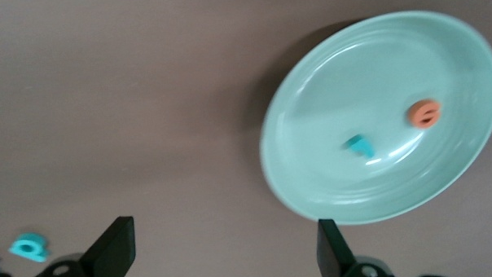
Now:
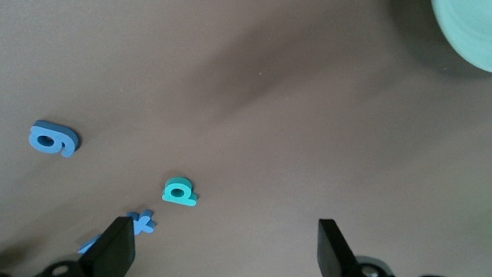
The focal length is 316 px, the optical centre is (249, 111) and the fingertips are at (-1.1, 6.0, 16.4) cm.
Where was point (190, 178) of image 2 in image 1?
[44, 236]
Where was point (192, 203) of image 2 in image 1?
[41, 259]
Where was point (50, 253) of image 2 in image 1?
out of view
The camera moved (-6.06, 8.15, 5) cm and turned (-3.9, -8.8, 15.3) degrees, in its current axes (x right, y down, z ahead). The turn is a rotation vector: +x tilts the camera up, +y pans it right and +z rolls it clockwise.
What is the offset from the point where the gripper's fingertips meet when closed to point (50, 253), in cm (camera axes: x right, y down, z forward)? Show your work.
Same point in image 1: out of view, so can't triangulate
Depth ≈ 31.9 cm
Right of the camera ≈ -20.3 cm
Down from the camera ≈ 14.6 cm
From the fingertips = (right, down, depth) − fingertips = (-20.3, 14.6, 31.9) − (-1.1, 6.0, 16.4) = (-19.2, 8.6, 15.5) cm
Is that point where the fingertips would close? no
